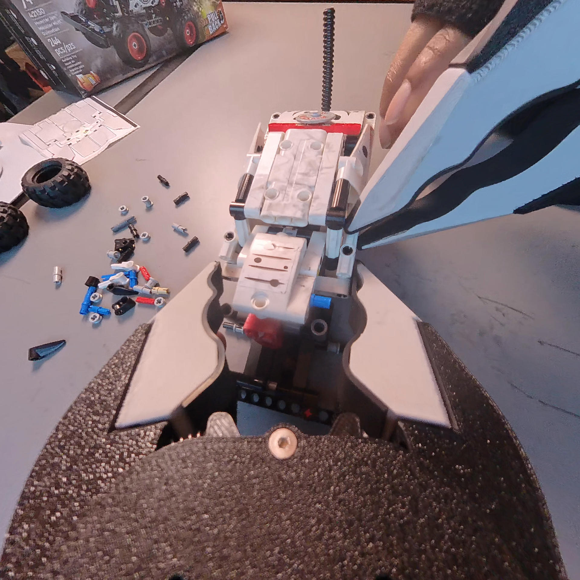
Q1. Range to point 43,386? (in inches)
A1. 6.7 in

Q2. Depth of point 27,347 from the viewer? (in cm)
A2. 18.6 cm

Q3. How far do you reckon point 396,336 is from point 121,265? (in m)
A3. 0.218 m

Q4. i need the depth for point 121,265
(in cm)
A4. 20.4 cm

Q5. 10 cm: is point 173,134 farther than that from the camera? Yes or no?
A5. yes

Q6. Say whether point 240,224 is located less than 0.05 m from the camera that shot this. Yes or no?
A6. no

